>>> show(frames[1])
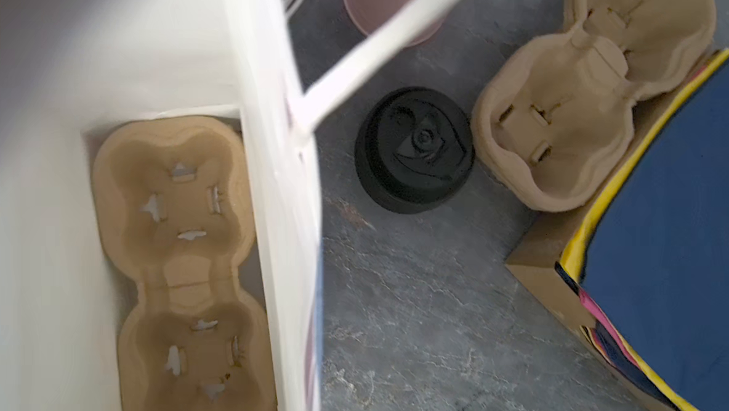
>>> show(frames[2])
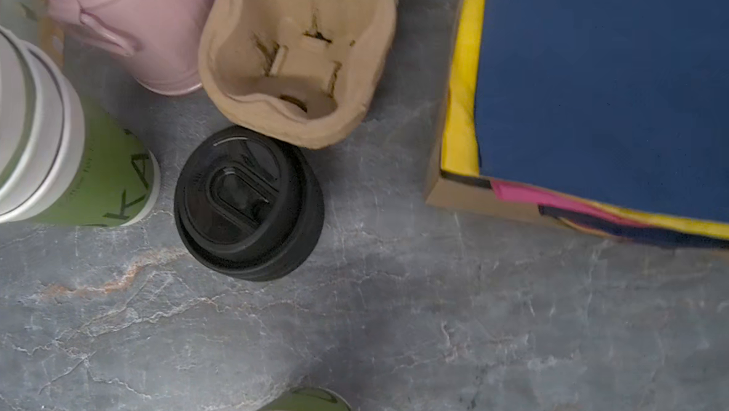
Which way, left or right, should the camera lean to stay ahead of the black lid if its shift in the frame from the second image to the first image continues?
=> right
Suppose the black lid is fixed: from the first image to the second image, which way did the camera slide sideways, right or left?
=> right
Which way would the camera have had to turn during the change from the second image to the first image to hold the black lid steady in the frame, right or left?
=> right
